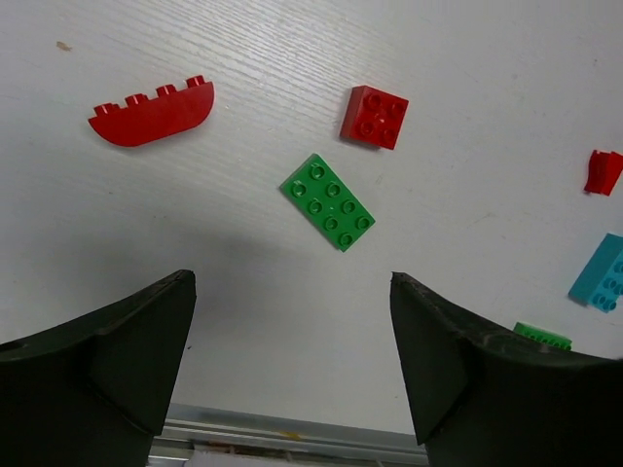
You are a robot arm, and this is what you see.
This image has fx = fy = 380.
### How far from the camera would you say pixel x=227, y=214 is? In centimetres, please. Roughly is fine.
25 centimetres

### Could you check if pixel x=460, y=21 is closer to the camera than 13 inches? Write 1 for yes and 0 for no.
1

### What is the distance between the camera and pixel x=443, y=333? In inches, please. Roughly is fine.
4 inches

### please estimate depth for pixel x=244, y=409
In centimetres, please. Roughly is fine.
29 centimetres

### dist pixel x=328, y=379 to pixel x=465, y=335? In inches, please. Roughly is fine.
9 inches

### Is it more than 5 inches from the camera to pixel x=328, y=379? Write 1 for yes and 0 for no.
1

